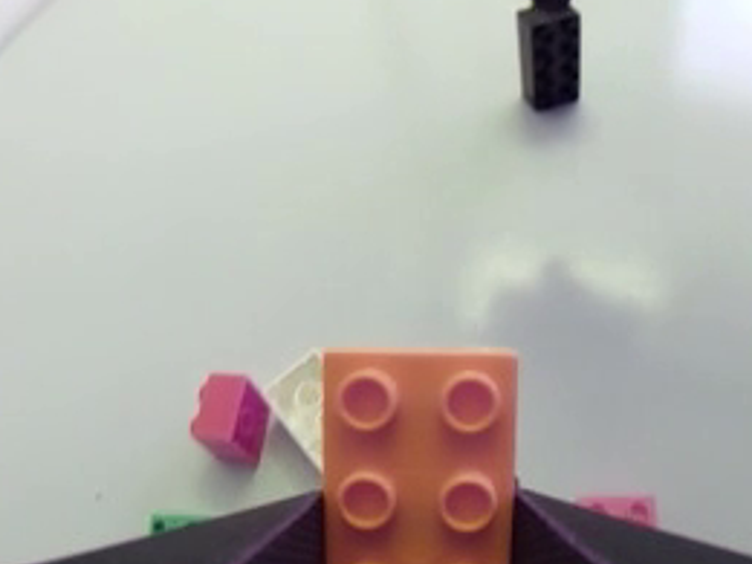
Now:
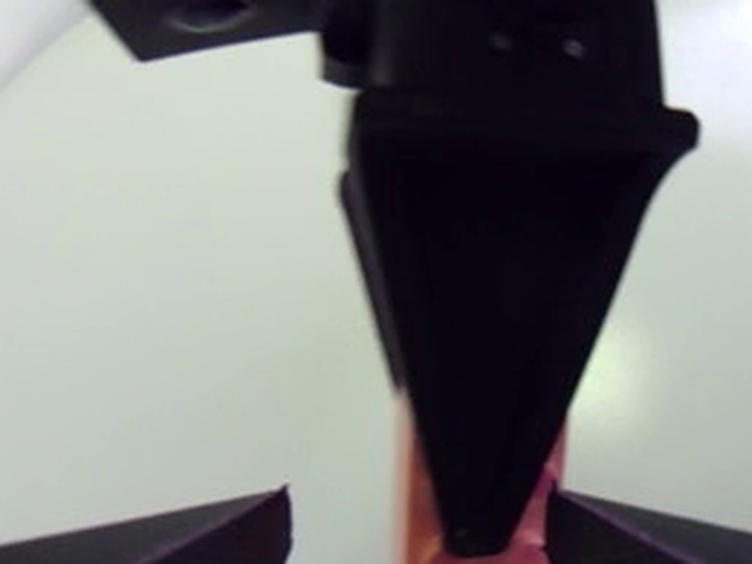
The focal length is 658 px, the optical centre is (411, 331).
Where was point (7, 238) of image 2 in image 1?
[84, 105]
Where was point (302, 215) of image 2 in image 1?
[386, 78]
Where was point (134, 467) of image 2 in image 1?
[226, 282]
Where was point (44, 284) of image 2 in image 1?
[128, 139]
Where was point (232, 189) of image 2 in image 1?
[317, 57]
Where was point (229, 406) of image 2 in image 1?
[323, 228]
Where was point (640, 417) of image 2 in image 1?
[697, 245]
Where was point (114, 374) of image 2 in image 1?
[204, 207]
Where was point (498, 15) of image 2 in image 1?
out of view
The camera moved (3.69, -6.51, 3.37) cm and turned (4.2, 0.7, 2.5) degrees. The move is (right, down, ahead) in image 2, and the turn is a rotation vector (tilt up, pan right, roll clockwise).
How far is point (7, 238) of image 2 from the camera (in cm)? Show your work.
Same point in image 1: (84, 105)
Lens distortion: too large to triangulate
Depth by eye ≈ 43.9 cm
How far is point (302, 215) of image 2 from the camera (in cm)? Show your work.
Same point in image 1: (386, 78)
Lens distortion: too large to triangulate
Depth by eye ≈ 38.3 cm
